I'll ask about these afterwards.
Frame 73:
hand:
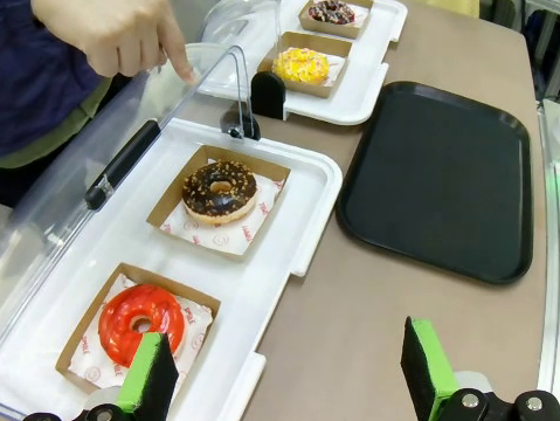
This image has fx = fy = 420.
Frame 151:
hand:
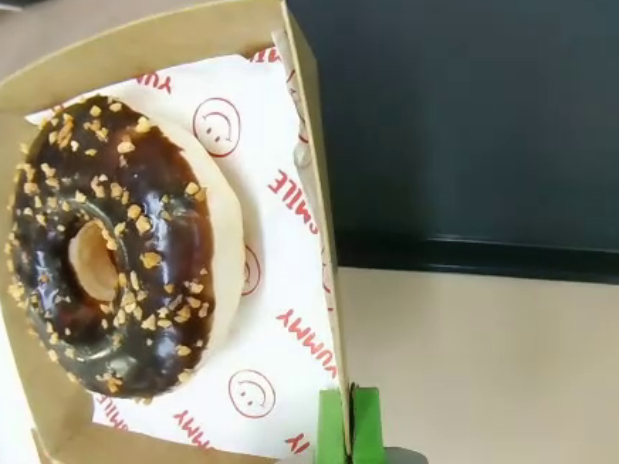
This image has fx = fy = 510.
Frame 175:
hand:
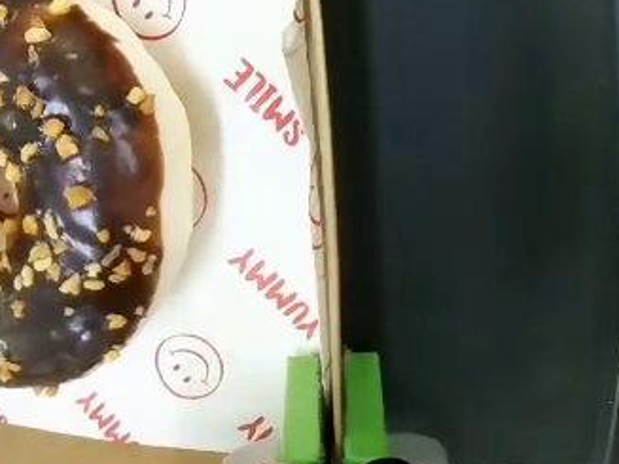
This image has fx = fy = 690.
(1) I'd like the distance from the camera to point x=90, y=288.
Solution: 12.1 cm
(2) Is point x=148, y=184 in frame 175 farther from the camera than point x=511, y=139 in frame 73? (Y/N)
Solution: N
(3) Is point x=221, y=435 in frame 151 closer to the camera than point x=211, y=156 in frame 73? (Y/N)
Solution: Y
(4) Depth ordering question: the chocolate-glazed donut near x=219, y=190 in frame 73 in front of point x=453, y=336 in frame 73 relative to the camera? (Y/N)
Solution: N
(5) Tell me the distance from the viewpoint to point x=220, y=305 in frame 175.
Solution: 15.2 cm
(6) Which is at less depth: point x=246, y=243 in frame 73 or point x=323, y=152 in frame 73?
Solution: point x=246, y=243 in frame 73
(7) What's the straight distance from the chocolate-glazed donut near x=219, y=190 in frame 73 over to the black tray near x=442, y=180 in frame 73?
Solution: 30.4 cm
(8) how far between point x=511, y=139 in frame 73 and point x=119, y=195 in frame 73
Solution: 60.8 cm
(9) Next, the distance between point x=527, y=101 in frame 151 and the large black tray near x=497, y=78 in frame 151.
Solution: 1.8 cm
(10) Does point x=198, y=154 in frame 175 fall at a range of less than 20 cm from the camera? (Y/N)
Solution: Y
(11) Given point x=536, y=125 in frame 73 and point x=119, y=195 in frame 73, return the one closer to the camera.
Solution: point x=119, y=195 in frame 73
